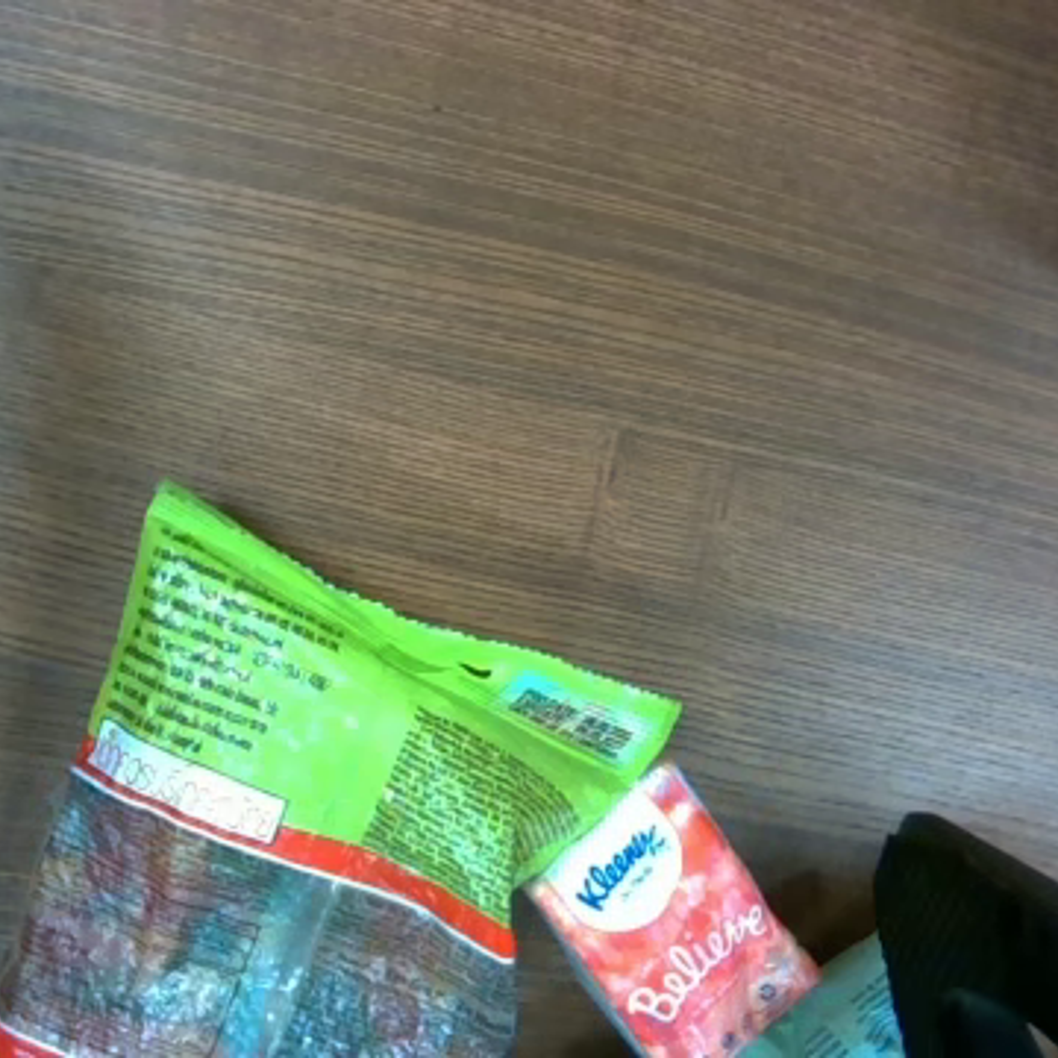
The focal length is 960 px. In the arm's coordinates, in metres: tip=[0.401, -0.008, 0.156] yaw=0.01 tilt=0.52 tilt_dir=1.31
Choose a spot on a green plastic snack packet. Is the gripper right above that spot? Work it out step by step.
Green plastic snack packet: at (351, 762)
Going straight down, the gripper lands at: (320, 697)
Error right in the image ≈ 0.008 m
Error up in the image ≈ -0.015 m
Image right, in the arm's axes = (cos(yaw), sin(yaw)) = (cos(0.01), sin(0.01)) = (1.000, 0.010)
Image up, in the arm's axes = (-sin(yaw), cos(yaw)) = (-0.010, 1.000)
Move = error right × image right + error up × image up = 0.008 × (1.000, 0.010) + (-0.015) × (-0.010, 1.000) = (0.008, -0.015) m
Goal = tip + move = (0.401, -0.008) + (0.008, -0.015) = (0.409, -0.023) m
Length of the move = √(0.008² + (-0.015)²) = 0.017 m
Lined up (within 0.02 m)? 0.017 < 0.02, so yes
